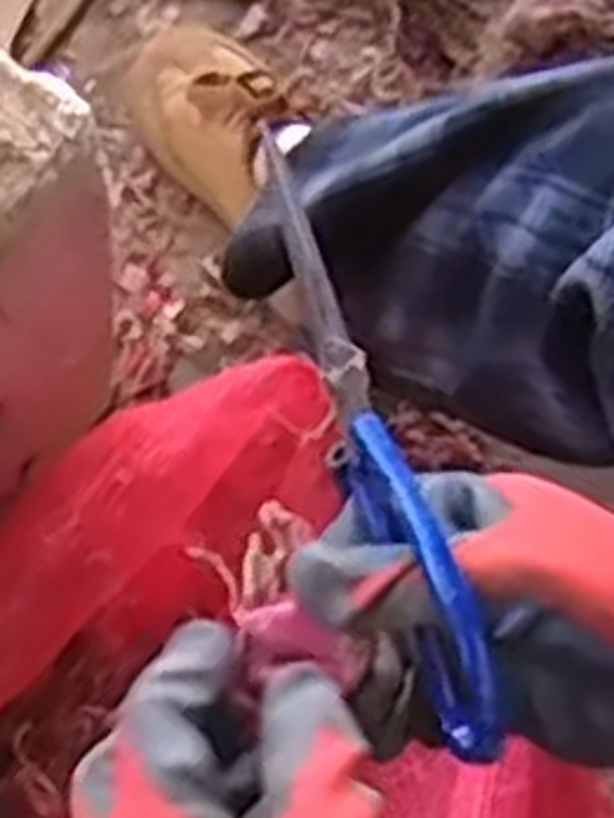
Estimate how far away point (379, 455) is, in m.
0.444
